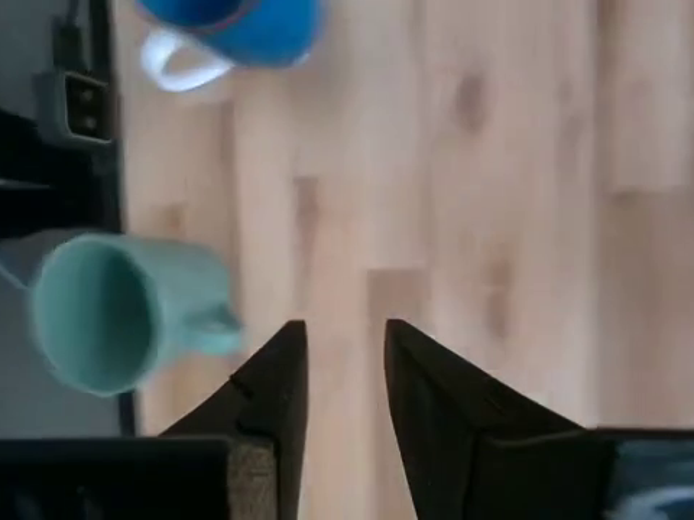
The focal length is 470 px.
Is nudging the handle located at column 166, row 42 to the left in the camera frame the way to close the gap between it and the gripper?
no
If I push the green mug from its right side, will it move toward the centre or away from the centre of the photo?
away from the centre
